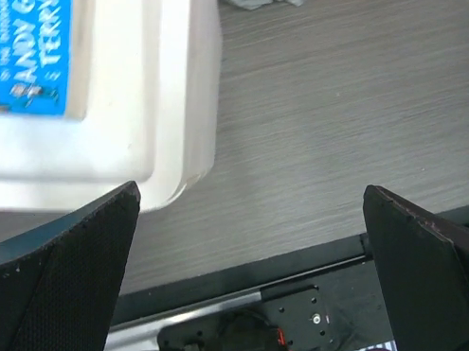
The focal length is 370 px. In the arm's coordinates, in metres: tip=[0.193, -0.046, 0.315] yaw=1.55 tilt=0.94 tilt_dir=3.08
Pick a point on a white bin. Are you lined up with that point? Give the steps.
White bin: pixel (147, 130)
Spot straight below the gripper: (244, 172)
Gap right in the picture ~ -0.058 m
Gap up in the picture ~ 0.029 m
Picture right, in the arm's axes = (cos(yaw), sin(yaw)) = (cos(1.55), sin(1.55)) = (0.021, 1.000)
Picture up, in the arm's axes = (-sin(yaw), cos(yaw)) = (-1.000, 0.021)
Move = gap right * picture right + gap up * picture up = -0.058 * (0.021, 1.000) + 0.029 * (-1.000, 0.021) = (-0.030, -0.057) m
Target = tip + move = (0.193, -0.046) + (-0.030, -0.057) = (0.163, -0.103) m
Length of the move = sqrt((-0.030)**2 + (-0.057)**2) = 0.064 m
Lined up (within 0.02 m)? 0.064 >= 0.02, so no
